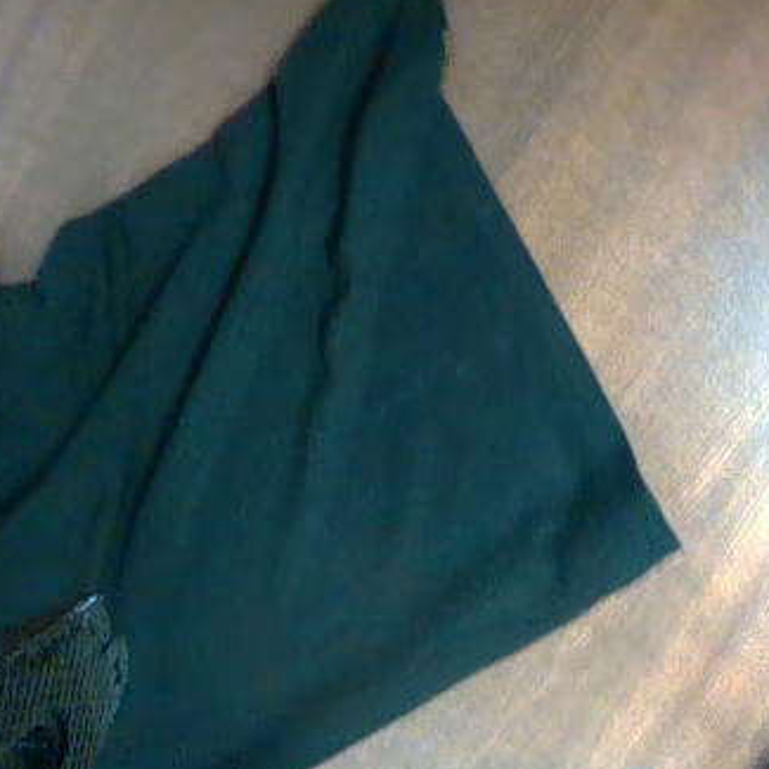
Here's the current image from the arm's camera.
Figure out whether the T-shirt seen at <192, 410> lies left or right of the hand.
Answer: left
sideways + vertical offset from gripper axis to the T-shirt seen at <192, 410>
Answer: left by 6.9in and down by 6.2in
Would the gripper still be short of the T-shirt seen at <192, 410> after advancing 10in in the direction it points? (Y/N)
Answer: Y
